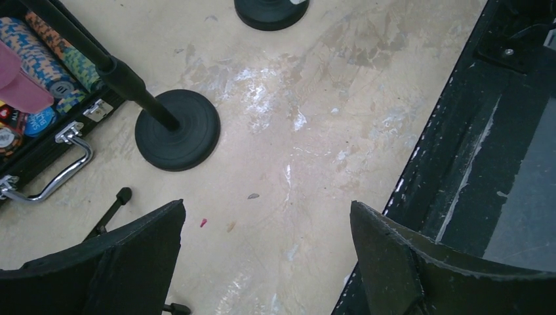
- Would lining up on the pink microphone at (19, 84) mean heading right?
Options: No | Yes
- No
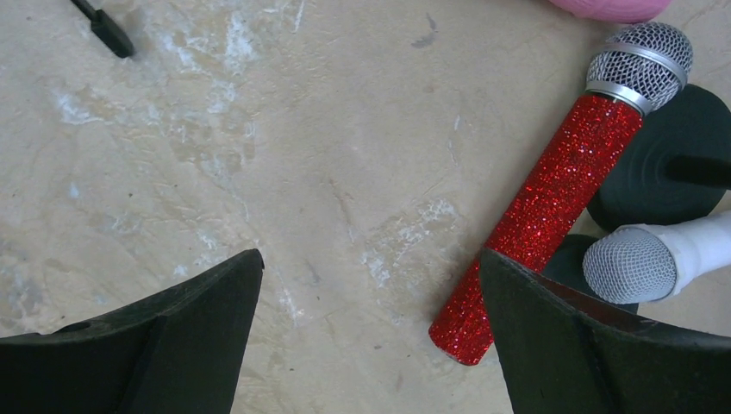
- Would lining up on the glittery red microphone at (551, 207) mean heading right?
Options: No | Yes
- Yes
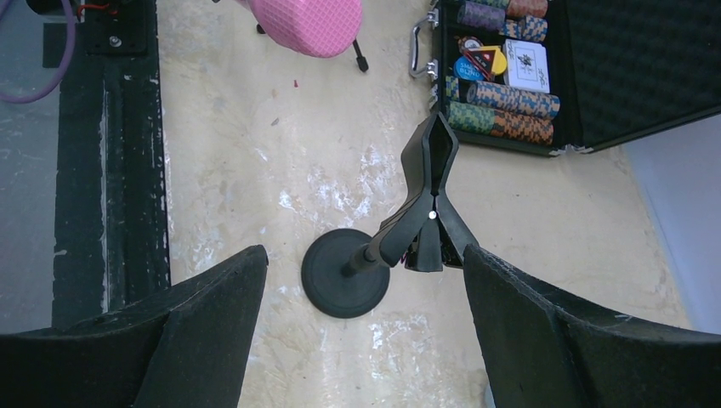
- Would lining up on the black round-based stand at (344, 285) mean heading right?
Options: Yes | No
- No
